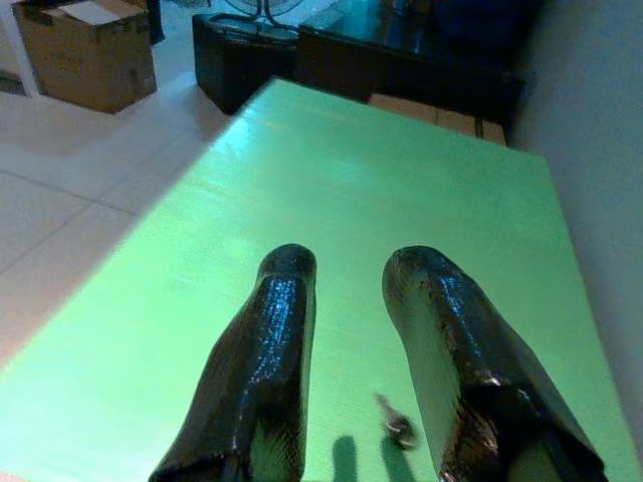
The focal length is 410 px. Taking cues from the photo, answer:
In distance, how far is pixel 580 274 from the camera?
0.44 meters

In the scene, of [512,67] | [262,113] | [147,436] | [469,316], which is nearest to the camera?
[469,316]

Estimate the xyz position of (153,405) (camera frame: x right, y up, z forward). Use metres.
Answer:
(-0.113, -0.112, 0.271)

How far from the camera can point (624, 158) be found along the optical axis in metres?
0.45

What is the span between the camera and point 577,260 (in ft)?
1.48

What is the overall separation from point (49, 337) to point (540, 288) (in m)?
0.44

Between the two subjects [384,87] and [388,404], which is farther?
[384,87]

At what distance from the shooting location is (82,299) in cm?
31.6

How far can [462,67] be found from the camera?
0.86 meters

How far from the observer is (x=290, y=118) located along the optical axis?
22.30 inches

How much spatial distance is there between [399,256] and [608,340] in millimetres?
397

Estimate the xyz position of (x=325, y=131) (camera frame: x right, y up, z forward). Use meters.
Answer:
(0.005, 0.149, 0.560)

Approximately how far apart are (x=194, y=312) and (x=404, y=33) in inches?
34.78

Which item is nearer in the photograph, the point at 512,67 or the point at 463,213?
the point at 463,213

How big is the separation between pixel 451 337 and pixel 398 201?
0.42m

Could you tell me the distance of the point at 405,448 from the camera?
27.7cm

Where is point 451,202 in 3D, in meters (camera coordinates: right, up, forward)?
(0.158, 0.044, 0.491)

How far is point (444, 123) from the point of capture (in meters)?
0.85

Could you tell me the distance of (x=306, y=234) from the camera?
1.339 feet

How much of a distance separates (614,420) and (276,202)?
1.153ft

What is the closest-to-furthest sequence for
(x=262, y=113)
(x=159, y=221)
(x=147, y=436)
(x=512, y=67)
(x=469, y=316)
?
(x=469, y=316)
(x=147, y=436)
(x=159, y=221)
(x=262, y=113)
(x=512, y=67)

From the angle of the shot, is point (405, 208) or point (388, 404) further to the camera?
point (405, 208)

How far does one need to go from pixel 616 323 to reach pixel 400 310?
39.9 centimetres
